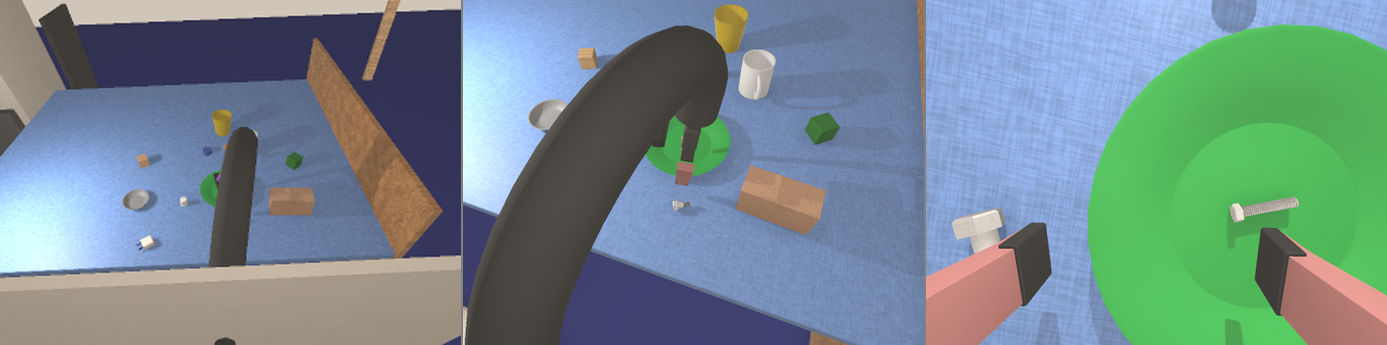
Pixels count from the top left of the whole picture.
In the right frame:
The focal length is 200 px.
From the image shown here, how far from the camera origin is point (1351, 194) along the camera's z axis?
117 millimetres

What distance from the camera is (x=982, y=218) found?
0.333 feet

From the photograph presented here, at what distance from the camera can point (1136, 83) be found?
11.4 centimetres

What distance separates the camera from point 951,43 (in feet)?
0.359

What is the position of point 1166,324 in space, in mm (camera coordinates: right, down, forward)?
(6, 85, 110)

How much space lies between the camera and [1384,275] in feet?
0.374

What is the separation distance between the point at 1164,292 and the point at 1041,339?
86 mm

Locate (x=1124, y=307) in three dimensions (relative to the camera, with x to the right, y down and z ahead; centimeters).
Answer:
(-1.7, 7.1, 10.3)

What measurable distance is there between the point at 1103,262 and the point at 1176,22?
137 mm

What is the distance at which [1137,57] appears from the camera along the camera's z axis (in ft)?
0.369

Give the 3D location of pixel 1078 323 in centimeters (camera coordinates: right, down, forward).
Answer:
(-4.9, 9.5, 12.4)

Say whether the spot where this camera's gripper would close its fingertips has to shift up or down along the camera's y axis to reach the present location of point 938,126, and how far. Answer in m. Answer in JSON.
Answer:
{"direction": "up", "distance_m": 0.063}

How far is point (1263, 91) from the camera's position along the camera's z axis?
0.105 m

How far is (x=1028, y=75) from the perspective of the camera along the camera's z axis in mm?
112

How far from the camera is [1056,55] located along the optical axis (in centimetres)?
11.1

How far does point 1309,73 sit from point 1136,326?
0.160 meters

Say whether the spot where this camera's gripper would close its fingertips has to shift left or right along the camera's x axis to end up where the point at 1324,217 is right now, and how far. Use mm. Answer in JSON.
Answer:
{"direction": "right", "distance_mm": 103}

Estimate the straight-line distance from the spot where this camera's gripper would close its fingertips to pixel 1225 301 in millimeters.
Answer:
70

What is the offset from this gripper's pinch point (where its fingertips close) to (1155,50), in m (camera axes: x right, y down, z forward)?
(0.002, -0.106, 0.023)

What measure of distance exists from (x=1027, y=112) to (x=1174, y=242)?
0.114 m

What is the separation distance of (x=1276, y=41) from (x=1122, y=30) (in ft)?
0.263
